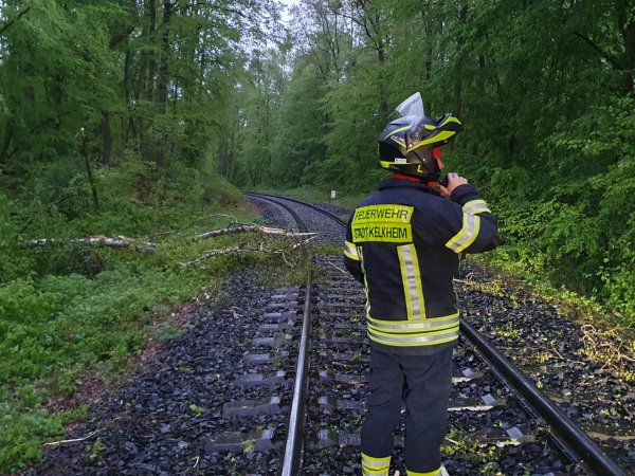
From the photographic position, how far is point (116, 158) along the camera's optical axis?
64.7ft

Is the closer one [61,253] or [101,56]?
[61,253]

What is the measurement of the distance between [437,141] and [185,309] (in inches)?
218

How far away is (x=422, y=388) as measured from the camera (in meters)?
2.61

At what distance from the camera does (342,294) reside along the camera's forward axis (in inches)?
289

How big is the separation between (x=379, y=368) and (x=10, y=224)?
9.21 meters

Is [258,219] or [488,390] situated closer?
[488,390]

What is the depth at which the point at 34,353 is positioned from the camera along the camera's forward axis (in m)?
5.50

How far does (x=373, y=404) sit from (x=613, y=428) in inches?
83.1

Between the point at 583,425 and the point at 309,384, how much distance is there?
2181 mm

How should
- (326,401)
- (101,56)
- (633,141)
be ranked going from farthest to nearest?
(101,56) → (633,141) → (326,401)

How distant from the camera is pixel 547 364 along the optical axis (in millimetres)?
4773

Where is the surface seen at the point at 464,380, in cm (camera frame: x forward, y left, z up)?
(437, -132, -128)

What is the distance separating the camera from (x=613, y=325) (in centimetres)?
601

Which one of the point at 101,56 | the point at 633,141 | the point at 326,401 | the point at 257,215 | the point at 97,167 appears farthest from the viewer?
the point at 257,215

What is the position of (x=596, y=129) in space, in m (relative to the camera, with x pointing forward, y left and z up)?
(7.92, -4.55, 1.77)

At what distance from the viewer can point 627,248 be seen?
6516 mm

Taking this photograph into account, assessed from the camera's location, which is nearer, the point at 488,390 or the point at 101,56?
the point at 488,390

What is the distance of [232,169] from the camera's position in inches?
2387

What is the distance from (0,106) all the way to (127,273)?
5.56m

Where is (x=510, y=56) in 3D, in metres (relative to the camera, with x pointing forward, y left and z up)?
(9.67, -3.85, 3.62)

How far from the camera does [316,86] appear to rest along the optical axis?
128 ft

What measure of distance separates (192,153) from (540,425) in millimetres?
20627
